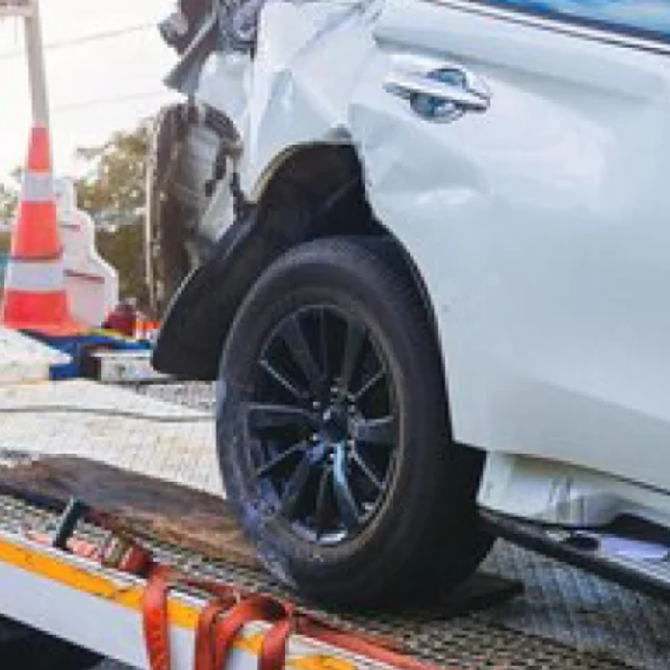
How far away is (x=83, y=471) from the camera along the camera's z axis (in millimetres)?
5259

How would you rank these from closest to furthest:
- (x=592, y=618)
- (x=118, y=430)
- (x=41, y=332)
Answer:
(x=592, y=618)
(x=118, y=430)
(x=41, y=332)

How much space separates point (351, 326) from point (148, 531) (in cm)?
82

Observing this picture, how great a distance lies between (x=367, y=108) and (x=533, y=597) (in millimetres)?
1116

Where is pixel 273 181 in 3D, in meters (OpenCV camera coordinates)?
(-0.13, -0.33, 4.63)

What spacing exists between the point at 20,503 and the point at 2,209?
864 inches

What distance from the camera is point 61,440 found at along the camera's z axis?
5.84 metres

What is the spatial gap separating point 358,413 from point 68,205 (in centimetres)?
523

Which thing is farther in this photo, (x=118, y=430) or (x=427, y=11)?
(x=118, y=430)

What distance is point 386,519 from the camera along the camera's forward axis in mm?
4153

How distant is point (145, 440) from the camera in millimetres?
5909

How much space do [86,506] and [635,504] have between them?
148cm

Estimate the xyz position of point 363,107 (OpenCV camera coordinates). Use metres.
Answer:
(0.06, -0.46, 4.28)

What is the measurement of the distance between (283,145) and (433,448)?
0.83 m

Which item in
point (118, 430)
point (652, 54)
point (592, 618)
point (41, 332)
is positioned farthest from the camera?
point (41, 332)

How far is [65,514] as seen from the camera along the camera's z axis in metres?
4.70

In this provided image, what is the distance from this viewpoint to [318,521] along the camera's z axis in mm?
4349

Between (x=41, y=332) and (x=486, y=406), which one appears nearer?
(x=486, y=406)

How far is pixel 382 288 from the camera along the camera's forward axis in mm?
4174

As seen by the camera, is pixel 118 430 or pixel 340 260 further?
pixel 118 430

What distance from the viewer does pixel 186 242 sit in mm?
9141

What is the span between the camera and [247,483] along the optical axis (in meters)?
4.51

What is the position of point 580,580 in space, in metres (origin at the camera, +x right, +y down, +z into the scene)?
(0.55, 0.55, 4.71)
